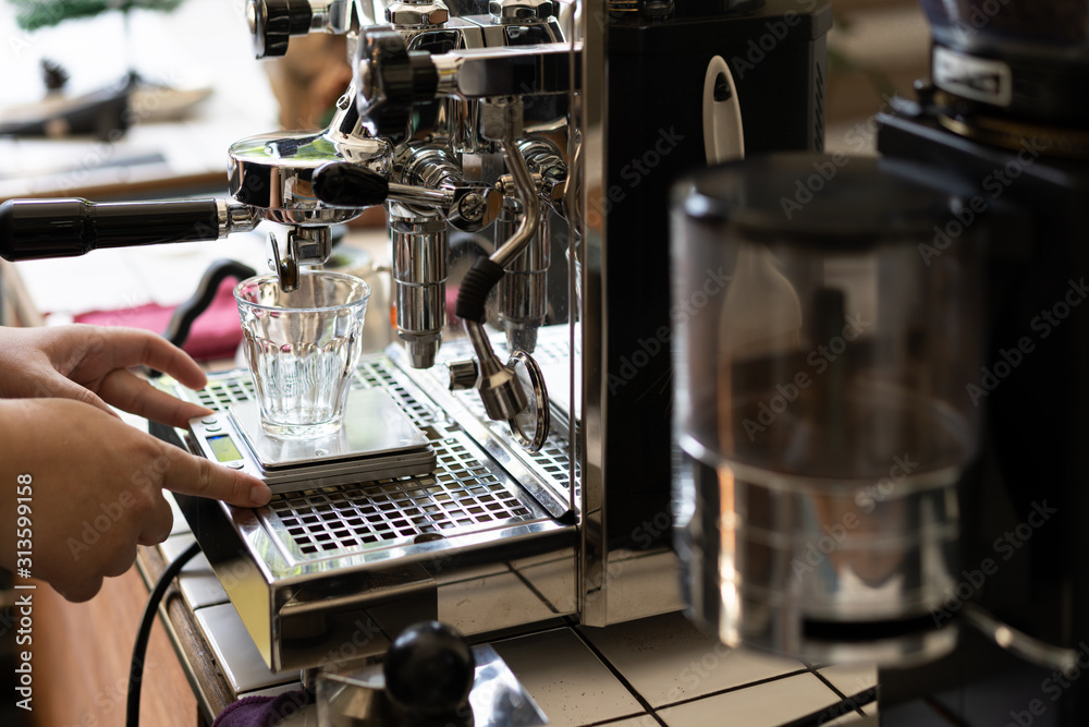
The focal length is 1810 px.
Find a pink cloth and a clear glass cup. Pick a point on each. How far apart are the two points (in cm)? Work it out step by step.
Pink cloth: at (202, 334), depth ≈ 137.0 cm
Clear glass cup: at (302, 349), depth ≈ 99.6 cm
Difference across the image ≈ 12.7 cm
Depth difference = 137.0 - 99.6 = 37.4 cm
Distance = √(difference across the image² + depth difference²) = √(12.7² + 37.4²) = 39.5 cm
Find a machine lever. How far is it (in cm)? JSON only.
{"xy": [350, 185], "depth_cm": 86.4}
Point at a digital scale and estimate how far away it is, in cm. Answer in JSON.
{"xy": [320, 457], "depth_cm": 97.5}
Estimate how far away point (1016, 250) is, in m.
0.697
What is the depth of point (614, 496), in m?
0.936
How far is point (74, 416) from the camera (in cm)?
89.6
